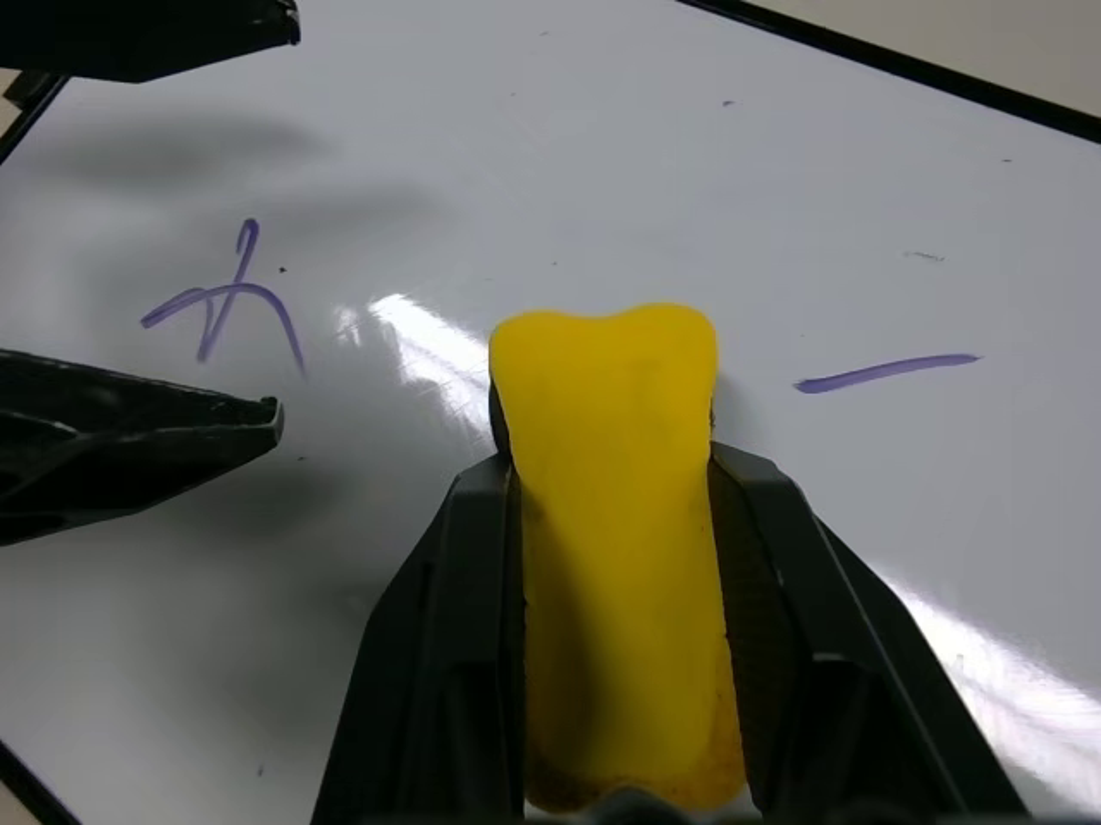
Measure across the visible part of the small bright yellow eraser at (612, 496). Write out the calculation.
Actual size ~ 6.4 cm
Edge pixels: (601, 317), (632, 786)
Size in the image = sqrt((632 - 601)**2 + (786 - 317)**2) = 470 px
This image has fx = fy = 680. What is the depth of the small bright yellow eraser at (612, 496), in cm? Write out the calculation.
Distance = focal length * actual size / size in the image = 680 * 6.4 / 470 = 9.3 cm
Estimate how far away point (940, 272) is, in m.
0.125
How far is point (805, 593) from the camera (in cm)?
6.7
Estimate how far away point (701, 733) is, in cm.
8.3
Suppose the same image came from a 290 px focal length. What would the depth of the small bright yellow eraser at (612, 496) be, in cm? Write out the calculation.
Distance = focal length * actual size / size in the image = 290 * 6.4 / 470 = 3.9 cm
